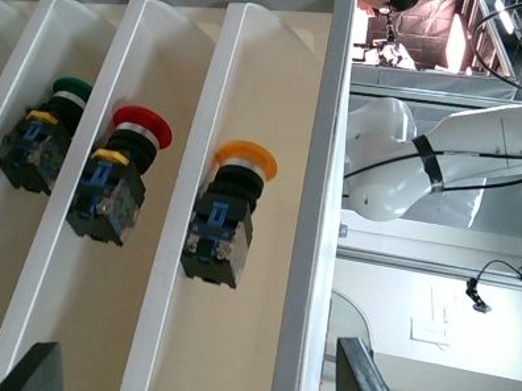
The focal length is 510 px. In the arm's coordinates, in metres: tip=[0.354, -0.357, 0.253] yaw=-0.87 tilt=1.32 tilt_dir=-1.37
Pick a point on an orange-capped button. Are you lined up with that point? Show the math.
Orange-capped button: at (227, 199)
Where the gripper would land if lowered straight down: left of the picture
Offset right in the picture ≈ 0.104 m
Offset up in the picture ≈ -0.016 m
Picture right, in the arm's axes = (cos(yaw), sin(yaw)) = (cos(-0.87), sin(-0.87)) = (0.645, -0.764)
Picture up, in the arm's axes = (-sin(yaw), cos(yaw)) = (0.764, 0.645)
Move = offset right * picture right + offset up * picture up = 0.104 * (0.645, -0.764) + (-0.016) * (0.764, 0.645) = (0.055, -0.090) m
New position = tip + move = (0.354, -0.357) + (0.055, -0.090) = (0.409, -0.447) m
Distance to move = sqrt(0.055^2 + (-0.090)^2) = 0.105 m
Lined up (within 0.02 m)? 0.105 >= 0.02, so no
